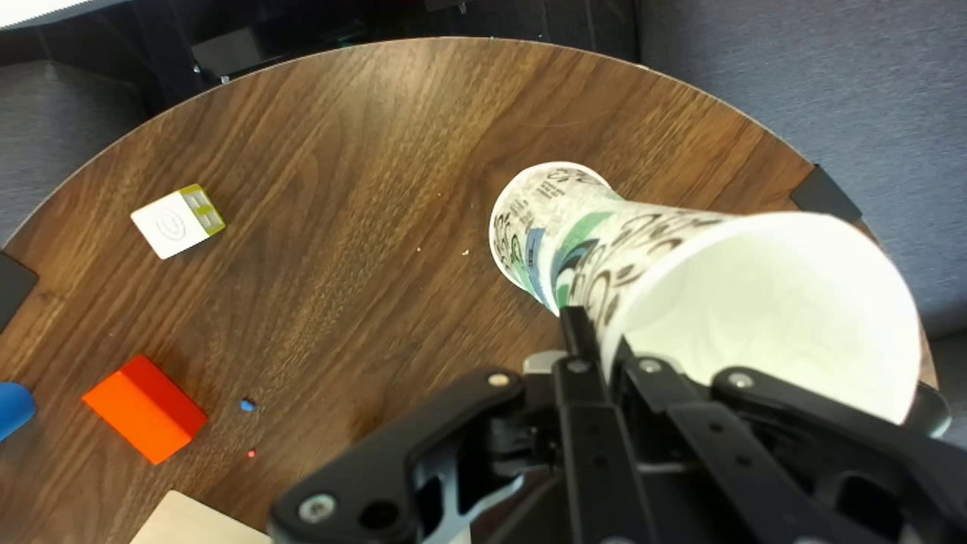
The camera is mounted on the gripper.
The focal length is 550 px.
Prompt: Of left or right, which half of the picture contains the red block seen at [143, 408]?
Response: Left.

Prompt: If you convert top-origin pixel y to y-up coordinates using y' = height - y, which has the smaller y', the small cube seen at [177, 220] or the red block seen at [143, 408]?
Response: The red block.

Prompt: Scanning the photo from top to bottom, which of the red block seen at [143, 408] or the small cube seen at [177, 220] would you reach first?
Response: The small cube.

